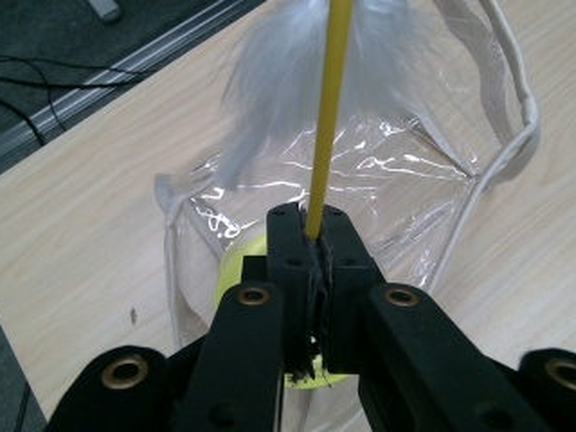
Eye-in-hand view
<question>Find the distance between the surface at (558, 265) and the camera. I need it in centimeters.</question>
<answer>37 cm</answer>
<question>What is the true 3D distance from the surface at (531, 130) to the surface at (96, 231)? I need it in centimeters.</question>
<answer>38 cm</answer>
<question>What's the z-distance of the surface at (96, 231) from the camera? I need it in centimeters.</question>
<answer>39 cm</answer>
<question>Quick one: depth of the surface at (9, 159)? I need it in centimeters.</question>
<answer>115 cm</answer>
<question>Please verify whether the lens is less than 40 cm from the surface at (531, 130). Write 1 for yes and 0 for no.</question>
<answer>1</answer>
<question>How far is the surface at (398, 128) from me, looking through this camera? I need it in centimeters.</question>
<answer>41 cm</answer>
